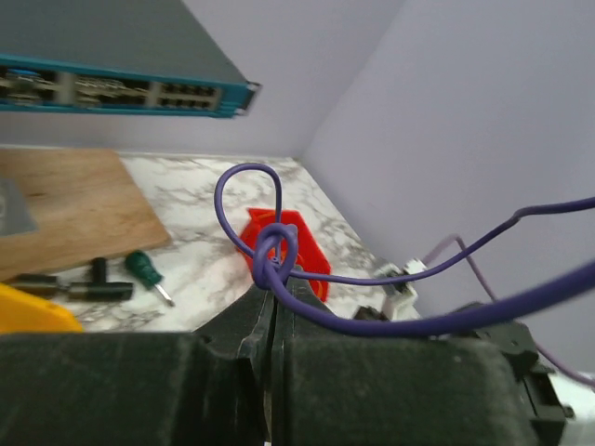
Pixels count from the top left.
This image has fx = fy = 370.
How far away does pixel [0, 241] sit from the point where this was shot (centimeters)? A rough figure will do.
~44 cm
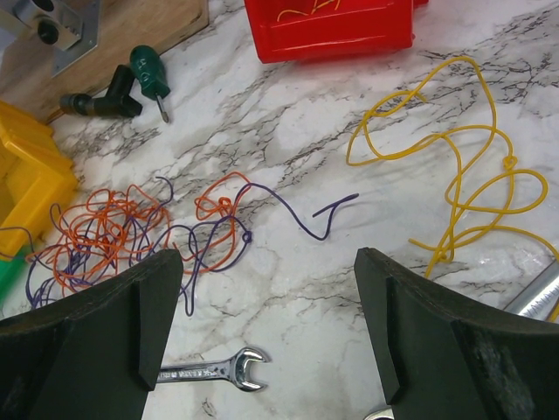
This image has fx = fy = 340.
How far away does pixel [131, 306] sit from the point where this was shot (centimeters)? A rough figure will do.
~10 cm
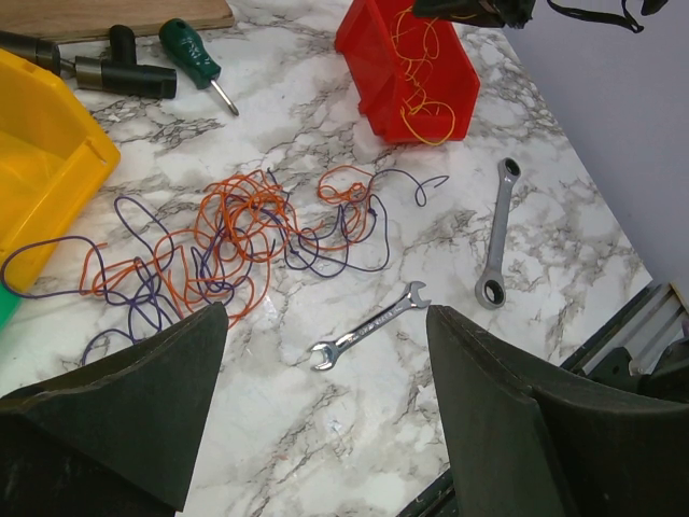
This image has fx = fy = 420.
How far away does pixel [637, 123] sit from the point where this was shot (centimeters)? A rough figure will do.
~63 cm
